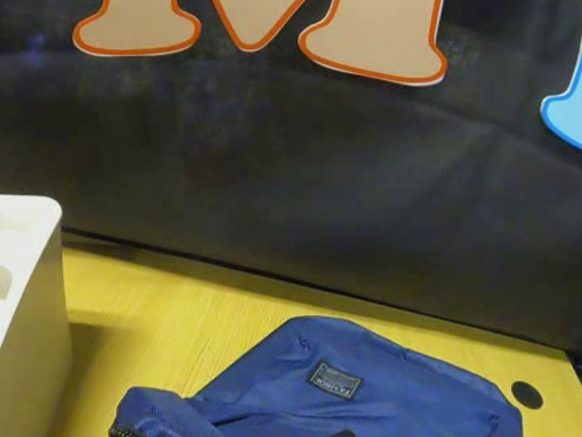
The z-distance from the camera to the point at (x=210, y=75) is 0.411 m.
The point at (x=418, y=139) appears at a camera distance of 0.450 m.
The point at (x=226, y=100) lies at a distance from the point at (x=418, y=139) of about 0.205 m.
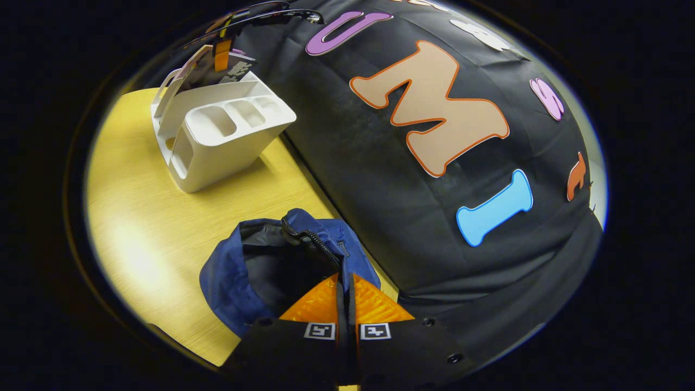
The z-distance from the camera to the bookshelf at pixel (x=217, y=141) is 0.185 m.
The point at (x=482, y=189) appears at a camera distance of 0.384 m.
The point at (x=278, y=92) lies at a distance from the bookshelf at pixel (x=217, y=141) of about 0.439 m.
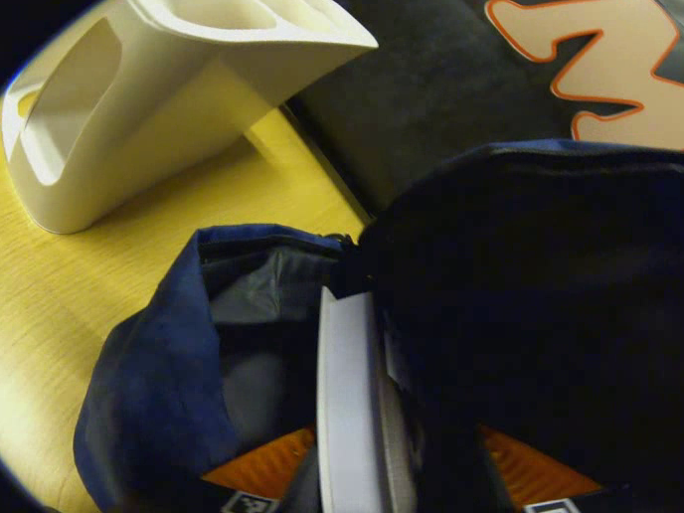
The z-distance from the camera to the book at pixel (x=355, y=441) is 0.092 m.
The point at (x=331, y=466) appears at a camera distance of 0.086 m.
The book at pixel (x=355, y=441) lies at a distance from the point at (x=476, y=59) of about 0.417 m.
